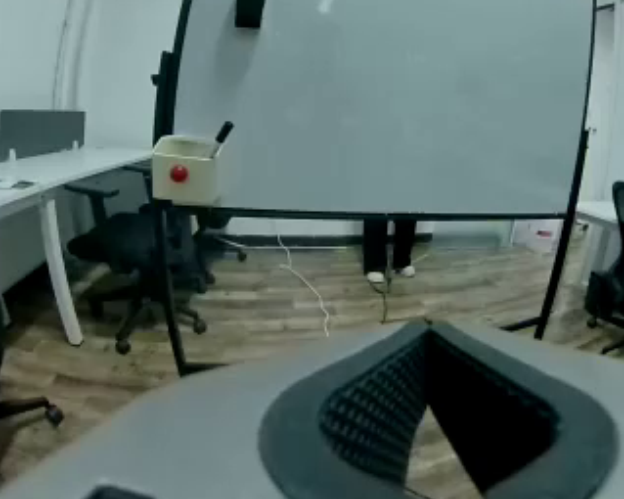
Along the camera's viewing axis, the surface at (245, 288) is 205.8 centimetres out.
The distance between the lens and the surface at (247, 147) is 62.9 centimetres.
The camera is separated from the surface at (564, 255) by 81.5 centimetres.
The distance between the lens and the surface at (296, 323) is 175.2 centimetres.
